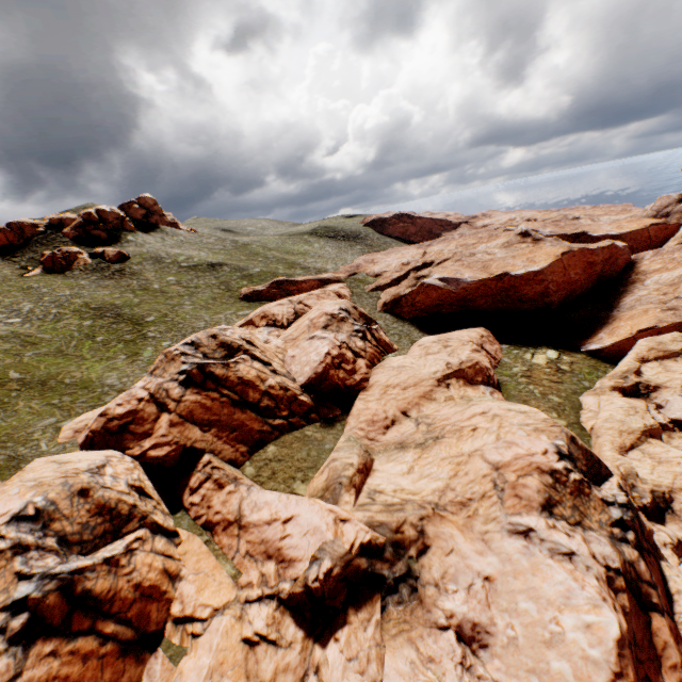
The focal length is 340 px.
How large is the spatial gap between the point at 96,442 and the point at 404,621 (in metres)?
22.1

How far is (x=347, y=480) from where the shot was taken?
22.4 m

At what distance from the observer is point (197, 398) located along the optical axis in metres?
26.5

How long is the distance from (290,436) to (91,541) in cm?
1434

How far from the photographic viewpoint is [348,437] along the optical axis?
1084 inches

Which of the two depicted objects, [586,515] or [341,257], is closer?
[586,515]

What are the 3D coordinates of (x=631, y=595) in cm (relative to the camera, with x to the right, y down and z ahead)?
(1319, 1155, 1549)

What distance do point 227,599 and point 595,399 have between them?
34897 millimetres

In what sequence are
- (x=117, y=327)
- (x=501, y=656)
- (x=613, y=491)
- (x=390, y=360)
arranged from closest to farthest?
(x=501, y=656) → (x=613, y=491) → (x=390, y=360) → (x=117, y=327)

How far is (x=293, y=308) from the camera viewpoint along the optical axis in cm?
4725

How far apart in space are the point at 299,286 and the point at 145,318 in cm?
2272

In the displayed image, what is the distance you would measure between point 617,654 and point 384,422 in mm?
18479

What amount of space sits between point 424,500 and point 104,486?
723 inches

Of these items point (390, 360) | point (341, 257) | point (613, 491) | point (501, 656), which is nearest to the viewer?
point (501, 656)

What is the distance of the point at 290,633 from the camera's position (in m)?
16.7

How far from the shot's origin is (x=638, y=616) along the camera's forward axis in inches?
600

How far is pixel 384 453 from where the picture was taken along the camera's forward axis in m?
26.8

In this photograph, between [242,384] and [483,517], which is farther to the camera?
[242,384]

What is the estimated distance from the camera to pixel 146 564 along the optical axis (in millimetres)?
17484

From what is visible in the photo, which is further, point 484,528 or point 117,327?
point 117,327

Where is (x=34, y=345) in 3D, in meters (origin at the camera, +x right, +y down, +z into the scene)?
(-33.41, 0.52, 37.19)

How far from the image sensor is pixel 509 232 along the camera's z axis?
70.9 m

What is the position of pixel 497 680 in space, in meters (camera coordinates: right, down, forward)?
(6.61, 14.36, 14.43)
